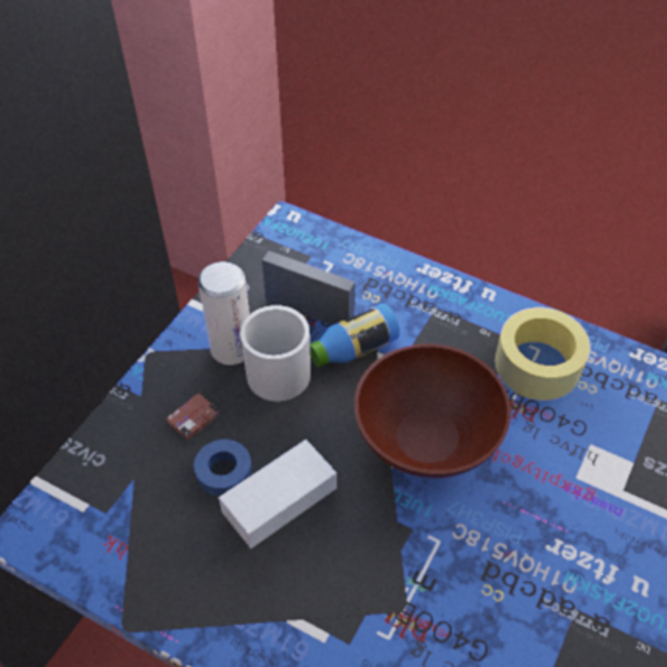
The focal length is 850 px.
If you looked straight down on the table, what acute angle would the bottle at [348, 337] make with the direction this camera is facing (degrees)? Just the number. 60
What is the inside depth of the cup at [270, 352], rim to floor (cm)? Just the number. 7.8
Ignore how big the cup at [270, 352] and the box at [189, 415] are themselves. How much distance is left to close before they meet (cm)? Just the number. 5.0
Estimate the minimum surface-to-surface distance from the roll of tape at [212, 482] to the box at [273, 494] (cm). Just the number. 1.1
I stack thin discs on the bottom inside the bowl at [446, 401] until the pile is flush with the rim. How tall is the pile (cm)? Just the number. 6.4
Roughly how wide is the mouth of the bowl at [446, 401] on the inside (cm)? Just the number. 16.7
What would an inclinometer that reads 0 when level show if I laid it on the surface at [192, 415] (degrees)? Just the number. 0
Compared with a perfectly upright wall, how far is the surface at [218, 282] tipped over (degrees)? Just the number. 89
